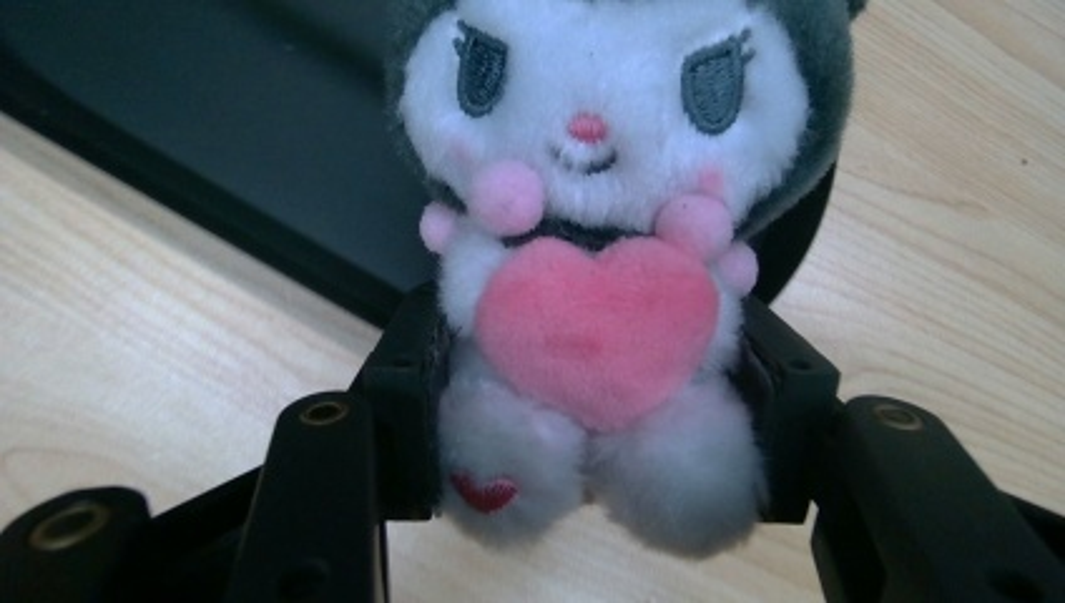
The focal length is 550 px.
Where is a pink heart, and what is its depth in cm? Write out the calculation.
Location: (596, 322)
Edge pixels: (500, 272), (693, 368)
Apparent size = √((693 - 500)² + (368 - 272)²) = 216 px
True size ≈ 2.5 cm
Depth = focal length · true size / apparent size = 550 · 2.5 / 216 = 6.4 cm
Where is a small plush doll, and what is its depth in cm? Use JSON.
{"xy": [619, 124], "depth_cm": 6.0}
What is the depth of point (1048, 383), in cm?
19.2
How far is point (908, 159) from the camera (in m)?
0.19
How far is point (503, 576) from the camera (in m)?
0.17
